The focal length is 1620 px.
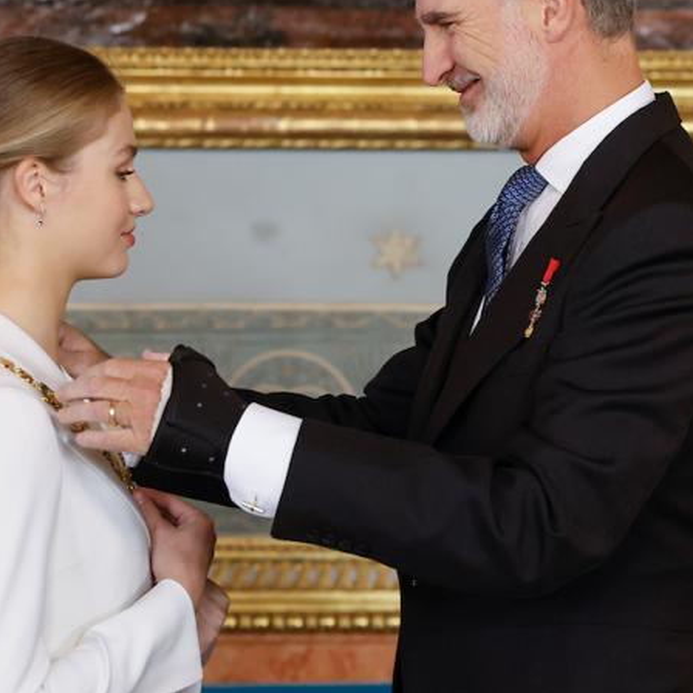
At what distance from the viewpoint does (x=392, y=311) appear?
163 inches

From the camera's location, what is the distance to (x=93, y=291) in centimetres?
406

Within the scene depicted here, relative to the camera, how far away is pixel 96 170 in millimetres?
2230

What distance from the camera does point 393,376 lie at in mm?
2912

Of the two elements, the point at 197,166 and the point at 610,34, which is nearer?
the point at 610,34

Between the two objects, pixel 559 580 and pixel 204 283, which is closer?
pixel 559 580

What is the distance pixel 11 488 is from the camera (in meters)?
1.93

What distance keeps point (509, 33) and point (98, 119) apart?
627mm

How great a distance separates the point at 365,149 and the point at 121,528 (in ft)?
6.80

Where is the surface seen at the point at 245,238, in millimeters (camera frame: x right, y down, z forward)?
(-256, -272, 4089)

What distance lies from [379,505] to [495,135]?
67cm

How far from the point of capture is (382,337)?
4.14 metres

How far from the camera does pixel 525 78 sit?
7.88 ft

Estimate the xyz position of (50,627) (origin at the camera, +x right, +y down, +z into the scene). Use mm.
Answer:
(-376, 356, 2056)

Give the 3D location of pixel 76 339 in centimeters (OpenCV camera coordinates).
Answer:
(-41, -1, 243)

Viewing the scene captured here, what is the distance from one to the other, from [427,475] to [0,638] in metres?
0.56

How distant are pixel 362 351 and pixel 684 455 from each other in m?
1.99

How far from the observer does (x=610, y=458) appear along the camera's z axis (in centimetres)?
206

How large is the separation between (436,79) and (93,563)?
36.3 inches

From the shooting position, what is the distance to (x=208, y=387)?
6.88 ft

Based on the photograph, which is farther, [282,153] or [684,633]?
[282,153]
